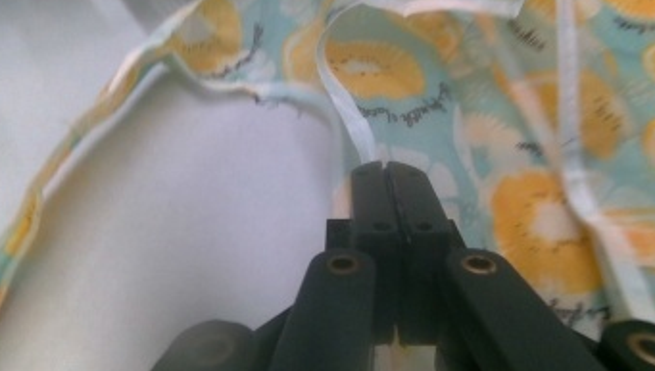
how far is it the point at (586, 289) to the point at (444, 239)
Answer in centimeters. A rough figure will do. A straight line from the point at (586, 289) to the point at (444, 239) would be 5 cm long.
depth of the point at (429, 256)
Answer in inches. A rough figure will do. Relative to the camera, the point at (429, 256) sits at a depth of 3 in.
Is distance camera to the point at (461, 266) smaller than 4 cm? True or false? false
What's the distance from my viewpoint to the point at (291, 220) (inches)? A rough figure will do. In camera coordinates, the point at (291, 220) has a depth of 6 in.
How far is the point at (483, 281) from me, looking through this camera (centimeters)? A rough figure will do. The depth of the point at (483, 281) is 7 cm.
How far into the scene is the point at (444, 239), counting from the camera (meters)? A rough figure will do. The range from the camera to the point at (444, 239) is 0.08 m.
